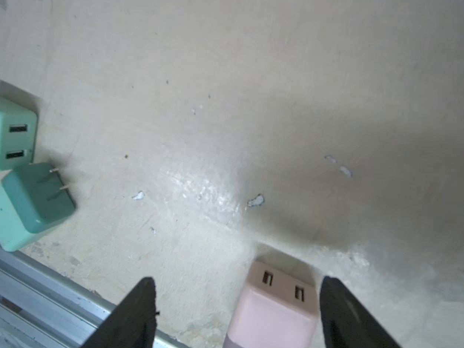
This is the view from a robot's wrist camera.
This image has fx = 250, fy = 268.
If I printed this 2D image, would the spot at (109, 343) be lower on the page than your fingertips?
Yep.
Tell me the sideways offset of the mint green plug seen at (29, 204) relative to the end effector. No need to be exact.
Left 14 cm.
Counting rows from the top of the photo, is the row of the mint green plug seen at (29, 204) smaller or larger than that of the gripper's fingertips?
Smaller.
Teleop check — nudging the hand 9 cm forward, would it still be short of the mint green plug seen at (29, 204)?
Nope.
